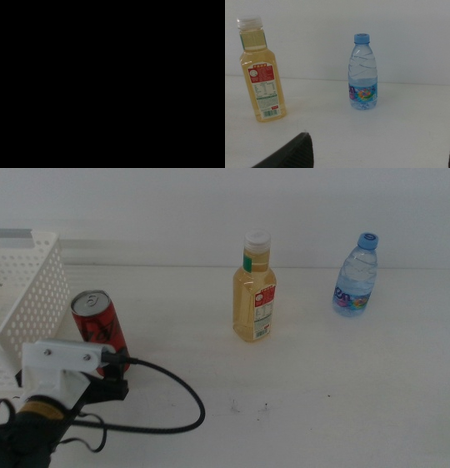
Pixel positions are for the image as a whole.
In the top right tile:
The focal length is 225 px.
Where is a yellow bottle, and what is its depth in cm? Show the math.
Location: (261, 74)
Edge pixels: (248, 19), (270, 120)
Apparent size = √((270 − 248)² + (120 − 19)²) = 103 px
Physical size ≈ 20.1 cm
Depth = focal length × physical size ÷ apparent size = 225 × 20.1 ÷ 103 = 43.9 cm
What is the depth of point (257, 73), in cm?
41.6
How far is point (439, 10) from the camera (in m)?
0.544
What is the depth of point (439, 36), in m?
0.571
